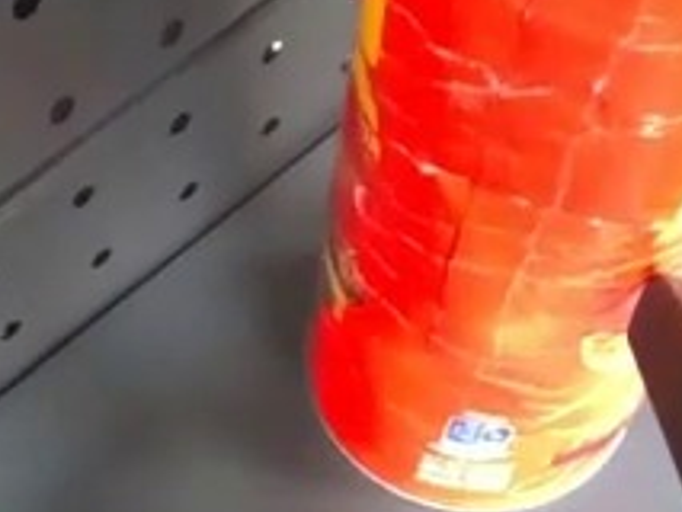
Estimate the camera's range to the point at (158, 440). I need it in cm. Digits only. 21.4
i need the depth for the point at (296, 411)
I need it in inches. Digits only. 8.7
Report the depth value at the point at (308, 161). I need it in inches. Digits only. 10.0
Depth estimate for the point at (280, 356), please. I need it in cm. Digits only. 22.7
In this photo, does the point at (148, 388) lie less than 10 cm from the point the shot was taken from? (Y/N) N
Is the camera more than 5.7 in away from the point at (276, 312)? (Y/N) Y
